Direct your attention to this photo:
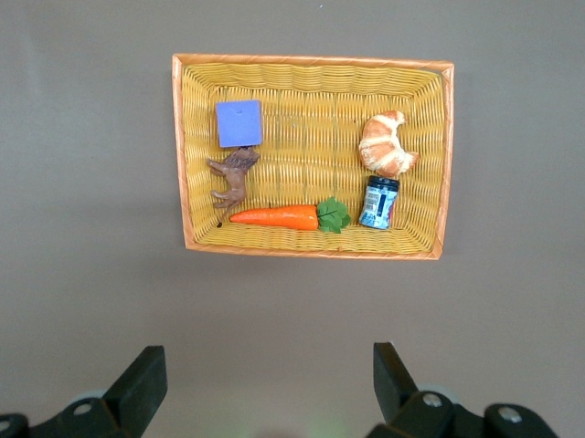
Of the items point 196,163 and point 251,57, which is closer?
point 251,57

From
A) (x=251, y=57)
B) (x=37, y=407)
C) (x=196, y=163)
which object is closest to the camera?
(x=251, y=57)

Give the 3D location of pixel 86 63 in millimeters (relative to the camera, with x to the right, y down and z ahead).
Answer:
(-326, -246, 548)

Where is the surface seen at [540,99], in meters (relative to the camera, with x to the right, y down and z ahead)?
(0.380, -0.188, 0.541)

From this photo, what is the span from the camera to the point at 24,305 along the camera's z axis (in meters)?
0.62

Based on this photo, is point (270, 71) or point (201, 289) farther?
point (201, 289)

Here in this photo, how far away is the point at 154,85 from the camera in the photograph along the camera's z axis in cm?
55.2

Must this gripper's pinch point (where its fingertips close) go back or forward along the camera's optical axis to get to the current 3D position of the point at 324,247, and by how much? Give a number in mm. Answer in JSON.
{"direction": "forward", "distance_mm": 389}

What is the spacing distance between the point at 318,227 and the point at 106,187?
1.166 ft

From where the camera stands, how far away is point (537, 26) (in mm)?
523

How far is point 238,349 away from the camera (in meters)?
0.62

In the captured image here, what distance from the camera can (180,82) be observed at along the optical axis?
487 mm

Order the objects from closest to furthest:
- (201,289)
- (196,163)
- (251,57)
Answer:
(251,57) < (196,163) < (201,289)

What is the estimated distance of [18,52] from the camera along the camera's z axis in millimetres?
548

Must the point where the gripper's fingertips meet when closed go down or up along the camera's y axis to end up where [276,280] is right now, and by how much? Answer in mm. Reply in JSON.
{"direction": "down", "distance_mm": 42}

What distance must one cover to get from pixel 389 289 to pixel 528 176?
28.8 cm

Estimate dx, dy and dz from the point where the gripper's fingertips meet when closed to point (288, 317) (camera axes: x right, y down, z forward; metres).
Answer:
(0.000, 0.108, 0.447)

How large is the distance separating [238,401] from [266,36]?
624mm

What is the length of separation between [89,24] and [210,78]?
0.21m

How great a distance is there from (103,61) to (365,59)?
1.316 ft

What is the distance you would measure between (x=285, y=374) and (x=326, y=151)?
15.61 inches

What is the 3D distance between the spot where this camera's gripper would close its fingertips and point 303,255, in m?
0.37

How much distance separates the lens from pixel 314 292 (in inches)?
23.73

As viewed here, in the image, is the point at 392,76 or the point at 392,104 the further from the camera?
the point at 392,104

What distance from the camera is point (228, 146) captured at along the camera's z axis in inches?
19.99

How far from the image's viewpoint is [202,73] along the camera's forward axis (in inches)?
19.94

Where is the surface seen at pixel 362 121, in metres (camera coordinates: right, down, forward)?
(0.105, -0.154, 0.550)
